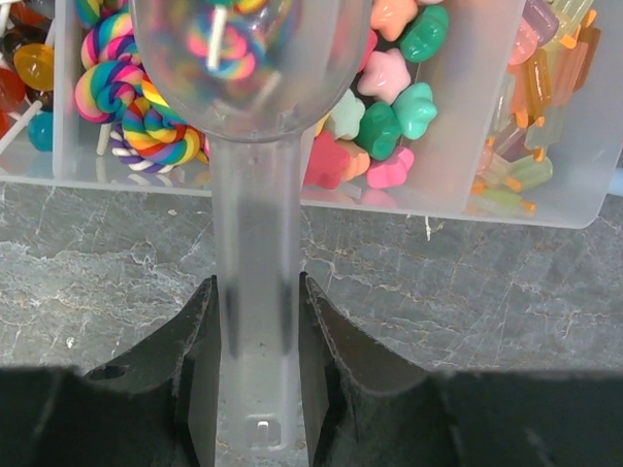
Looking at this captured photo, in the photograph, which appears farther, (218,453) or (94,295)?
(218,453)

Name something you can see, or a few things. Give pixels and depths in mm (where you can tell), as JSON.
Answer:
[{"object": "divided box", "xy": [575, 184], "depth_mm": 212}, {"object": "candies", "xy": [126, 98], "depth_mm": 138}, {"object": "swirl lollipop", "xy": [229, 19], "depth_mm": 102}, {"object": "clear scoop", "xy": [255, 153]}]

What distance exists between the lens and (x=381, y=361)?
0.268 feet

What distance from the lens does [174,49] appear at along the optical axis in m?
0.104

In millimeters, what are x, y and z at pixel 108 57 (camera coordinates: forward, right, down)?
(134, -63, -55)

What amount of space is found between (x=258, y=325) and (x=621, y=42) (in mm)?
195

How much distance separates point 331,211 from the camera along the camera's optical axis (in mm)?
220

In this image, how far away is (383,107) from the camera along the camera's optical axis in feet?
0.627

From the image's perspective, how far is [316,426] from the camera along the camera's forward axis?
0.090 meters

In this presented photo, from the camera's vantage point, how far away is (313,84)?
114 millimetres

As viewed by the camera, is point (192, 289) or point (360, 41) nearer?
point (360, 41)

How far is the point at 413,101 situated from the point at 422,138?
0.054 feet

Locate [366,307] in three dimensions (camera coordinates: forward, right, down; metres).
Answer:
(0.248, 0.030, 0.041)

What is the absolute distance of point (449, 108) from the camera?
0.187m

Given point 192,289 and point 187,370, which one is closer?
point 187,370

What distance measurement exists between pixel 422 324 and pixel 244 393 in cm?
15.8

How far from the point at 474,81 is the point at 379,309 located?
127 millimetres

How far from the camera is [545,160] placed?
22.1 cm
